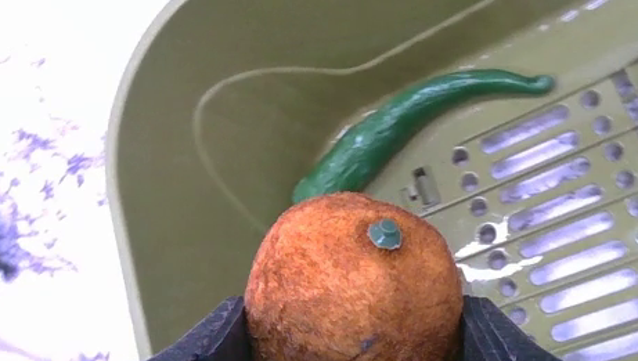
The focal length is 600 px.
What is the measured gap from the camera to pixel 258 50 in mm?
295

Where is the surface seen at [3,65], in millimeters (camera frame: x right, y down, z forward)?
(-294, -106, 609)

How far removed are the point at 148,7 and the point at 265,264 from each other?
0.447 metres

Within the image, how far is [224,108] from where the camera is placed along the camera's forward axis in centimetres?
30.5

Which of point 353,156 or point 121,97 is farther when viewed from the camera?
point 353,156

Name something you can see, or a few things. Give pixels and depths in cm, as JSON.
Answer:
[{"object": "olive tub", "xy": [198, 91], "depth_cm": 29.1}]

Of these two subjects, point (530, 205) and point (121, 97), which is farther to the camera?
point (530, 205)

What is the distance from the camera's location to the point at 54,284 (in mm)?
525

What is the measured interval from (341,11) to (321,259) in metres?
0.198

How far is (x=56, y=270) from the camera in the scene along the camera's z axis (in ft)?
1.727

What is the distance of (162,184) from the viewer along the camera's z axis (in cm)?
27.7

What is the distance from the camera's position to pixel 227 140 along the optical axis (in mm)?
310

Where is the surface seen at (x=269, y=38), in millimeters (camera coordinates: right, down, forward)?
(-22, -66, 293)

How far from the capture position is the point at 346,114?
0.368m

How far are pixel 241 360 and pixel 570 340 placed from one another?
8.99 inches

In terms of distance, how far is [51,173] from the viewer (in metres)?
0.549

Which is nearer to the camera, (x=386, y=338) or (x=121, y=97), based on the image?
(x=386, y=338)

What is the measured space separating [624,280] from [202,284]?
0.677 feet
